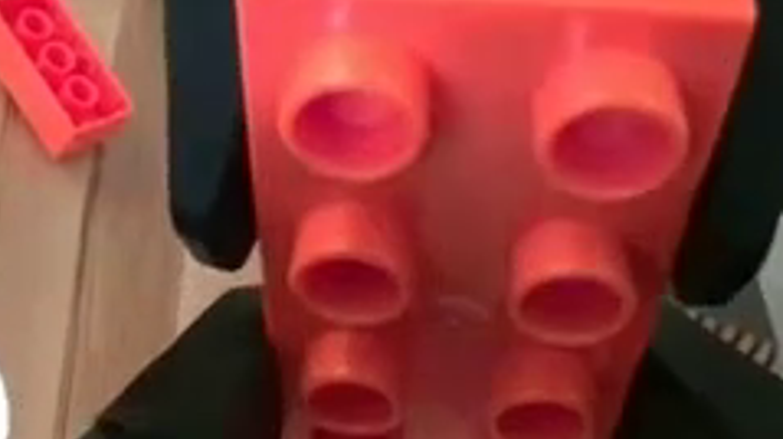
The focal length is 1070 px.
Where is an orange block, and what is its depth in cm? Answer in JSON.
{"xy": [499, 1], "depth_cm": 6.7}
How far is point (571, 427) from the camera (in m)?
0.091
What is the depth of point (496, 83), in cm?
7.0
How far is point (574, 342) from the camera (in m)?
0.080
